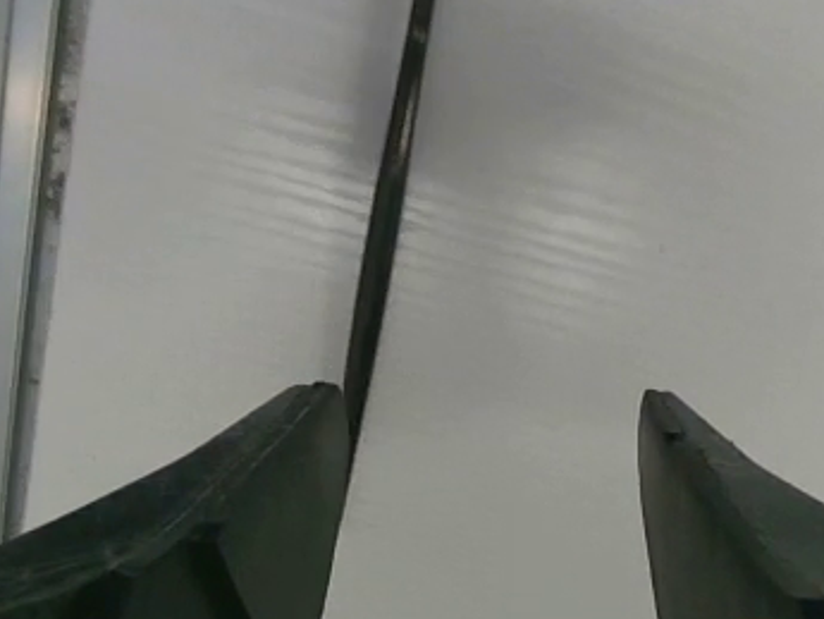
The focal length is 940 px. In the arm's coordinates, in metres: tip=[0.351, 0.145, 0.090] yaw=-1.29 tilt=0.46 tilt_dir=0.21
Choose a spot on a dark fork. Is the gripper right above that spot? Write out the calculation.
Dark fork: pixel (423, 5)
Spot straight below the gripper: (490, 228)
Offset right in the image ≈ -0.013 m
Offset up in the image ≈ 0.052 m
Image right, in the arm's axes = (cos(yaw), sin(yaw)) = (cos(-1.29), sin(-1.29)) = (0.277, -0.961)
Image up, in the arm's axes = (-sin(yaw), cos(yaw)) = (0.961, 0.277)
Move = offset right × image right + offset up × image up = -0.013 × (0.277, -0.961) + 0.052 × (0.961, 0.277) = (0.046, 0.027) m
New position = tip + move = (0.351, 0.145) + (0.046, 0.027) = (0.397, 0.172) m
Length of the move = √(0.046² + 0.027²) = 0.053 m
Lined up (within 0.02 m)? 0.053 ≥ 0.02, so no
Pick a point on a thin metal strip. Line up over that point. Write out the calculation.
Thin metal strip: pixel (5, 77)
Spot straight below the gripper: (490, 228)
Offset right in the image ≈ -0.115 m
Offset up in the image ≈ 0.033 m
Image right, in the arm's axes = (cos(yaw), sin(yaw)) = (cos(-1.29), sin(-1.29)) = (0.277, -0.961)
Image up, in the arm's axes = (-sin(yaw), cos(yaw)) = (0.961, 0.277)
Move = offset right × image right + offset up × image up = -0.115 × (0.277, -0.961) + 0.033 × (0.961, 0.277) = (0.000, 0.120) m
New position = tip + move = (0.351, 0.145) + (0.000, 0.120) = (0.351, 0.265) m
Length of the move = √(0.000² + 0.120²) = 0.120 m
Lined up already (within 0.02 m)? 0.120 ≥ 0.02, so no
